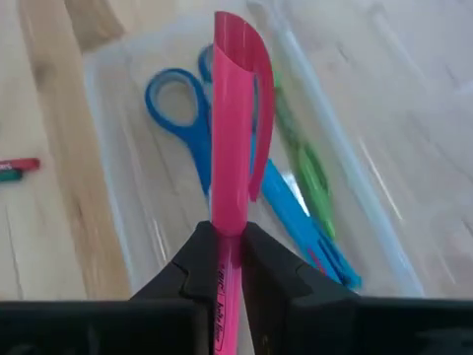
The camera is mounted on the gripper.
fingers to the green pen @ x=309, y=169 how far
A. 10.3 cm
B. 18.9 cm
A. 10.3 cm
